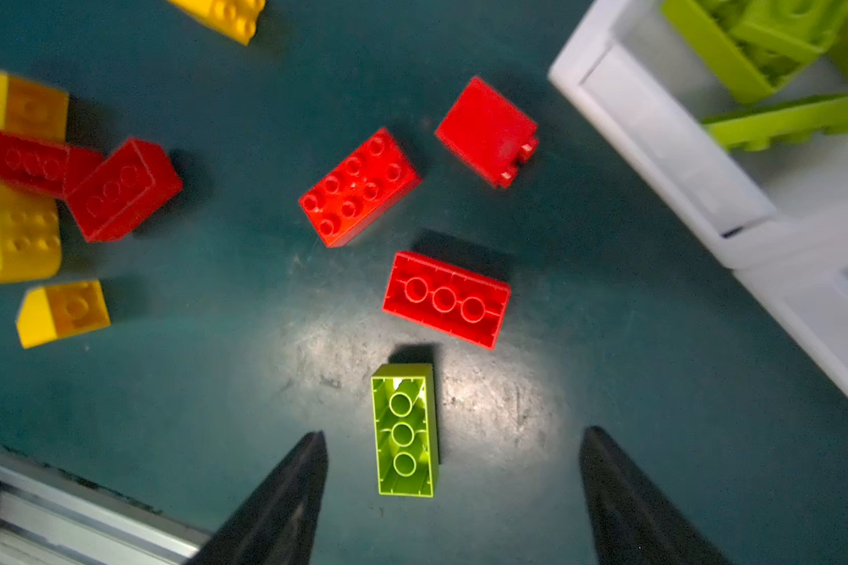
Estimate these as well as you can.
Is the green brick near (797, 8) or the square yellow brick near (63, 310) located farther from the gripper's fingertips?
the square yellow brick
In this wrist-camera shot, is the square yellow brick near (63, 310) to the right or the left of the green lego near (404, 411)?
left
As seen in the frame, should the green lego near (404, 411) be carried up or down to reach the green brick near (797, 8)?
up
